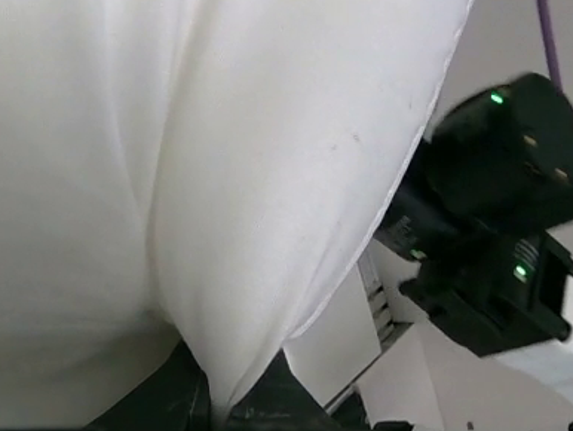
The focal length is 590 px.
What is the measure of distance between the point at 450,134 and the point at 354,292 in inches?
22.54

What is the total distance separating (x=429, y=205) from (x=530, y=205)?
0.050 meters

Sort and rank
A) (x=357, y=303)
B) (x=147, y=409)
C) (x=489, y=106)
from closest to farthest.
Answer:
1. (x=147, y=409)
2. (x=489, y=106)
3. (x=357, y=303)

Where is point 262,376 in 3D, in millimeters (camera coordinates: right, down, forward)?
(-4, 28, 101)

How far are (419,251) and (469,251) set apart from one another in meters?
0.028

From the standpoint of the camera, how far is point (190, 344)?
0.417 ft

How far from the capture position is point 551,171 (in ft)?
0.887

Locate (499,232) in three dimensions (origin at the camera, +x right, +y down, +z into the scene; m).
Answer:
(0.113, 0.010, 0.318)

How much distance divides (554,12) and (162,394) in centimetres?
73.0

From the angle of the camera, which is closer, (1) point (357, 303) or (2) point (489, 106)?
(2) point (489, 106)

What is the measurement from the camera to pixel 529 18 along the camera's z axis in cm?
71.0

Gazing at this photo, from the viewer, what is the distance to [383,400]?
851 mm

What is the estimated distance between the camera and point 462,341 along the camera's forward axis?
1.161 feet

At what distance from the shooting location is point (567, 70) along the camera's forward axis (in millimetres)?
704

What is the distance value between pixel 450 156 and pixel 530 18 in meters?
0.504

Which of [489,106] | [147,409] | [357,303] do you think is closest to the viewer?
[147,409]

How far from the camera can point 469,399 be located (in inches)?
36.51

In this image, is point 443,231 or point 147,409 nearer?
point 147,409

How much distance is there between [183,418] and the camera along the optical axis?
3.18 inches

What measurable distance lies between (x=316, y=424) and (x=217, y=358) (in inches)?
1.32

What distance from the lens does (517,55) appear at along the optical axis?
730mm

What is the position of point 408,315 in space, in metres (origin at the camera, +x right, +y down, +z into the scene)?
(0.196, 0.162, 0.939)
